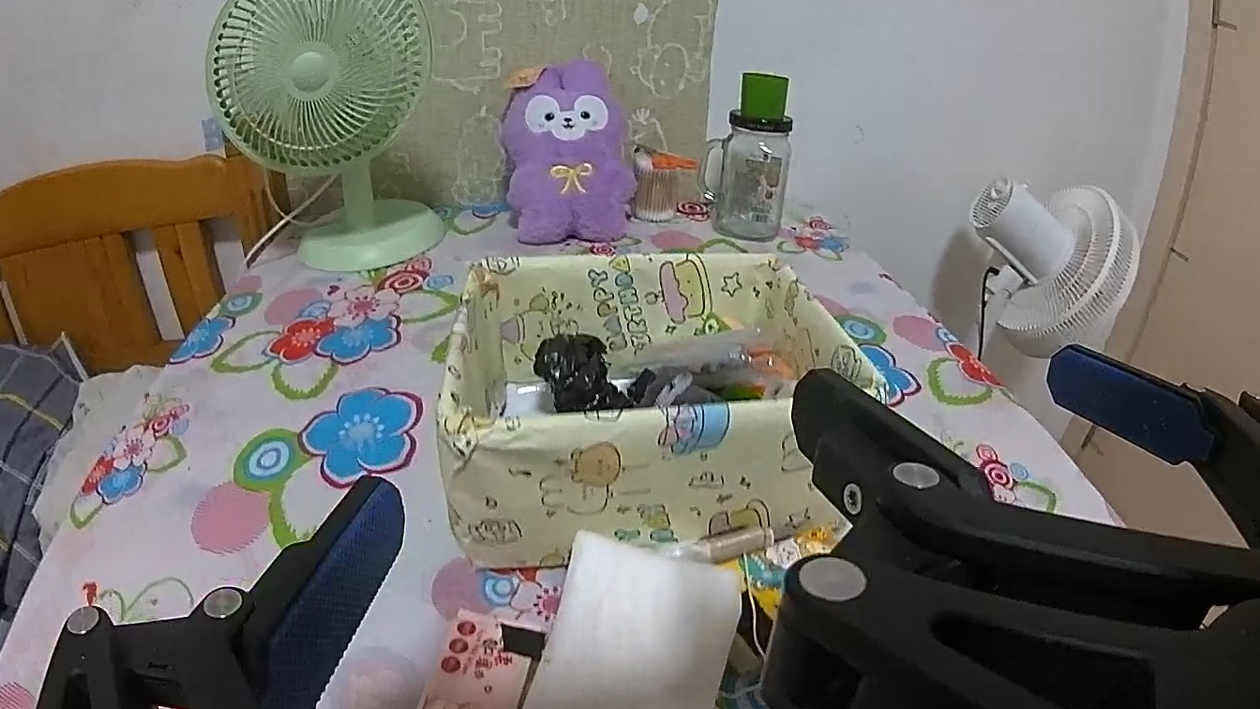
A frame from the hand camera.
The purple plush narrower than 0.08 meters?
A) Yes
B) No
Answer: B
When the purple plush is moved to the box near (643, 473), is the motion up or down in the image?
A) up
B) down
Answer: B
Would getting the box near (643, 473) to the purple plush involve moving it closer to the camera or farther from the camera?
A) farther
B) closer
Answer: A
